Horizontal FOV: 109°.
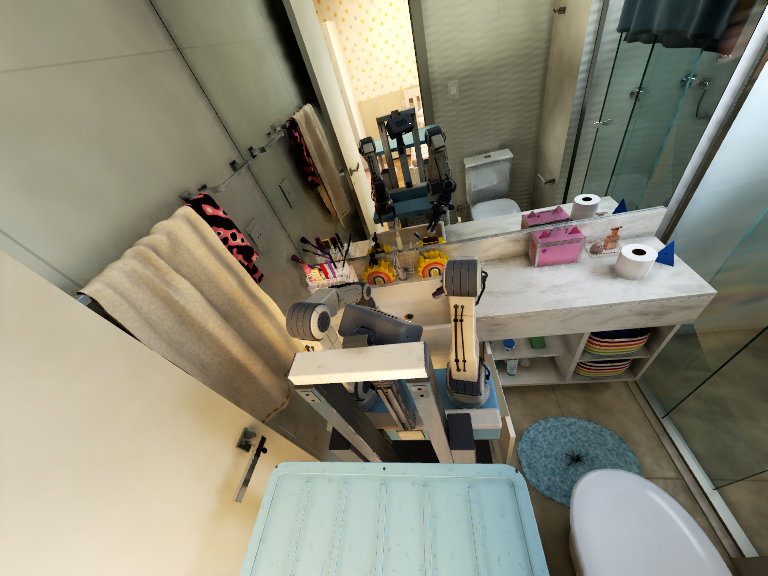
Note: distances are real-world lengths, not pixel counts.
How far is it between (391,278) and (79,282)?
1024 millimetres

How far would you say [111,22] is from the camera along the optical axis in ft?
2.200

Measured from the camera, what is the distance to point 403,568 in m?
0.426

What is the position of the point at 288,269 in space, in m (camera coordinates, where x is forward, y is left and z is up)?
(1.285, 0.453, 0.088)

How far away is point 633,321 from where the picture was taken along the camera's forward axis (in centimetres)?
105.9

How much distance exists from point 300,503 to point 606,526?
3.312 feet

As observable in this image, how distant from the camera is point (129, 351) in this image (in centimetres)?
48.4

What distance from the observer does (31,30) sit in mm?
528

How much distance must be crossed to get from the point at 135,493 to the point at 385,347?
1.671 ft

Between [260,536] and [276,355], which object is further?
[276,355]

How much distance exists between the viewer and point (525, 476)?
53.18 inches

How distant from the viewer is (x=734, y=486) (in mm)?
1156

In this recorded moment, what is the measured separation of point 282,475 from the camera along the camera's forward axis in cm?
56.8

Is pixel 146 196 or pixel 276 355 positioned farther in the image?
pixel 276 355

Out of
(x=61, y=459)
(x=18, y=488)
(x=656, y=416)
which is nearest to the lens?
(x=18, y=488)

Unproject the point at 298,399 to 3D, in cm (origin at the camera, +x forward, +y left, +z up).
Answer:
(122.3, 38.6, -50.3)

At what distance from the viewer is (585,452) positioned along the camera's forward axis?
135.4cm

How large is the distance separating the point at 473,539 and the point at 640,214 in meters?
1.330

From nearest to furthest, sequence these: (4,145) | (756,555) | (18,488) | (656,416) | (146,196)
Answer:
(18,488)
(4,145)
(146,196)
(756,555)
(656,416)

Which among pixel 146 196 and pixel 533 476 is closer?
pixel 146 196

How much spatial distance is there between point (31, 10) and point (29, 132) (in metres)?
0.257

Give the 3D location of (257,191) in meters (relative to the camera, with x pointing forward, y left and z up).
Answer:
(1.137, 0.531, 0.405)

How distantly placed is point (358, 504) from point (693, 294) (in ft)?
4.152
